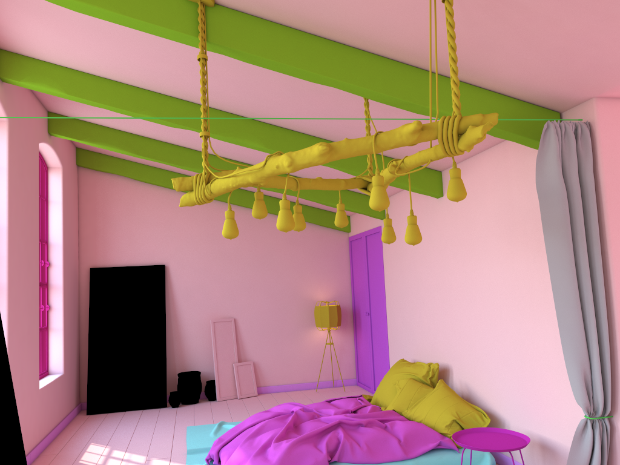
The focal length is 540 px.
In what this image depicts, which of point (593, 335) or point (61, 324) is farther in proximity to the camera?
point (61, 324)

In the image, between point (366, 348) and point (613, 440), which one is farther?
point (366, 348)

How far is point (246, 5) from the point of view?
137 inches

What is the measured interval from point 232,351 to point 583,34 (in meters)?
7.06

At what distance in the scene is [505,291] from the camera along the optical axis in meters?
4.83

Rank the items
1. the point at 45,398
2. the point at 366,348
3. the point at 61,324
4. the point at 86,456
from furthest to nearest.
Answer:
the point at 366,348, the point at 61,324, the point at 45,398, the point at 86,456

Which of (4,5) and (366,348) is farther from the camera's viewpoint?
(366,348)

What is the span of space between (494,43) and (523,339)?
2.52m

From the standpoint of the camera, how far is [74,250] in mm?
8217

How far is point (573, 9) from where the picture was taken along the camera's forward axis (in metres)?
2.86

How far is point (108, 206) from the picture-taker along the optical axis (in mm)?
8703

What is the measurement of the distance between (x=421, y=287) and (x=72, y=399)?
5.27 meters

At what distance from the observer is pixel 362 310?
29.3ft

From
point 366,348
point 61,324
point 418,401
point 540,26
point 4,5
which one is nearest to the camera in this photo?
point 540,26

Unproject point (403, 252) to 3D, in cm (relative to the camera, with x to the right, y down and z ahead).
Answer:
(124, 19, 711)

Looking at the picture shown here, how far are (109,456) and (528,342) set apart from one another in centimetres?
449

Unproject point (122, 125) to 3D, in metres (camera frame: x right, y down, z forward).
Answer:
(-2.39, -1.44, 6.82)

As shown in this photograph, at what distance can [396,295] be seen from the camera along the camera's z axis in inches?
291

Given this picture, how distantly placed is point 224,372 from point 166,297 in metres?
1.53

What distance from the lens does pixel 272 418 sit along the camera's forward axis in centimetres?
562

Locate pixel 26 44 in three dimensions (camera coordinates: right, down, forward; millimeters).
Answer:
(-2569, -1763, 4874)

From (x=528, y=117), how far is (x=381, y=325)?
184 inches

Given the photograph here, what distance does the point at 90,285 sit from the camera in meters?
8.43
